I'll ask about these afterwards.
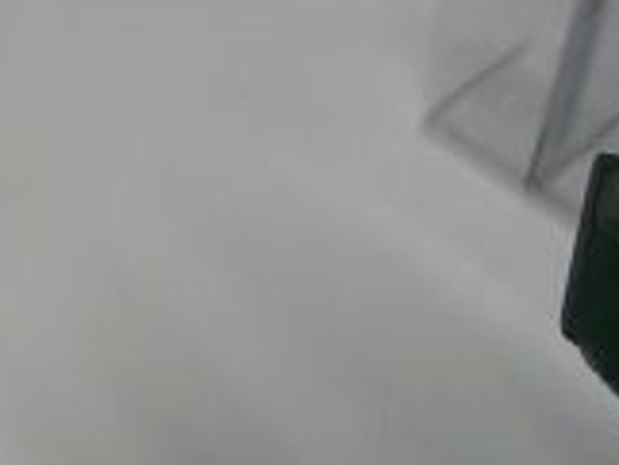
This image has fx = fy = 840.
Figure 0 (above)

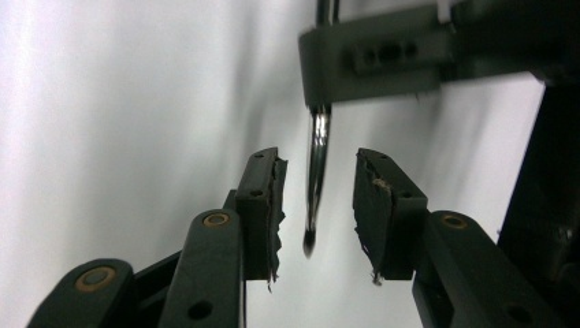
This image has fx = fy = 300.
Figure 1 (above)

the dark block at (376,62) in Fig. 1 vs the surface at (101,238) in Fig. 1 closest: The dark block at (376,62) in Fig. 1.
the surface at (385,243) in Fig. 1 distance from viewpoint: 0.081m.
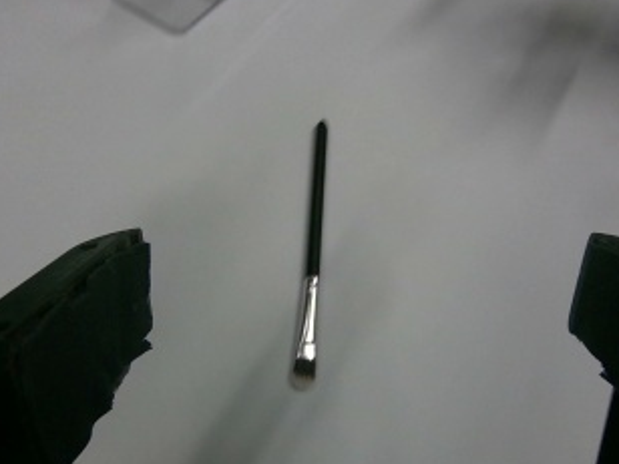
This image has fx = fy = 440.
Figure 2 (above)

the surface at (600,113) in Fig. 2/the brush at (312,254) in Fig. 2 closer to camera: The brush at (312,254) in Fig. 2.
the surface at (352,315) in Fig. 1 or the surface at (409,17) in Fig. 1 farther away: The surface at (352,315) in Fig. 1.
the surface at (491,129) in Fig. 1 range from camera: 0.182m.
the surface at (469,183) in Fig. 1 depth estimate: 0.185m.
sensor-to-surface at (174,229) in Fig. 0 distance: 0.255m.
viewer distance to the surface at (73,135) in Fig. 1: 0.154m.
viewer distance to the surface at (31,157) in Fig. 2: 0.238m.
